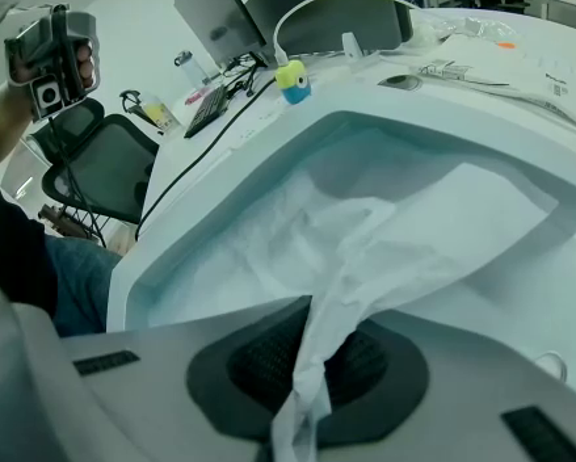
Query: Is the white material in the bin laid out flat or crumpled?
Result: Crumpled and bunched up
Query: depth from camera for point [200, 236]
Result: 16.2 centimetres.
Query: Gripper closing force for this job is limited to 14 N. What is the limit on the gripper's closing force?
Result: 14 N
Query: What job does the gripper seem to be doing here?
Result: It seems to be lifting or pulling a piece of thin white material from a pale bin.
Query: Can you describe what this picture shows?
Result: A close-up view from a gripper shows thin white material bunched over a pale bin on a white desk, with monitors, a keyboard, an office chair and a person's hand holding a device in the background.
Query: Who's closer to the camera, point [354, 64] or point [327, 112]?
Result: Point [327, 112].
Query: How much farther into the scene does point [211, 127] lie than the shallow white tray seen at [197, 218]?
Result: 31.7 centimetres.
